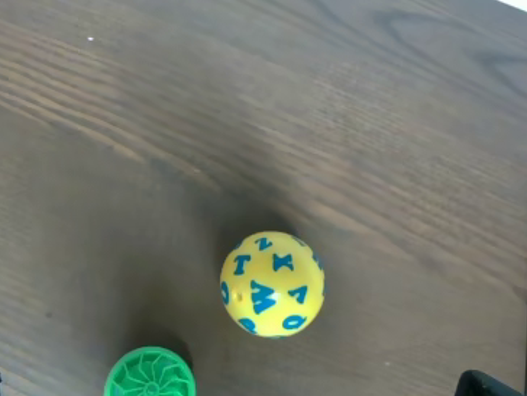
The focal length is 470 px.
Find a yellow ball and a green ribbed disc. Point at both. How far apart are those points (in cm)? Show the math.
Yellow ball: pixel (272, 282), depth: about 26.4 cm
Green ribbed disc: pixel (151, 379), depth: about 26.6 cm
Offset in the image plane: about 8.8 cm
Depth offset = 26.6 - 26.4 = 0.2 cm
Total distance = sqrt(offset in the image plane^2 + depth offset^2) = sqrt(8.8^2 + 0.2^2) = 8.8 cm
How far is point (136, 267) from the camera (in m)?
0.318
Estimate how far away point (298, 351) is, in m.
0.316
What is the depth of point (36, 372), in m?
0.282
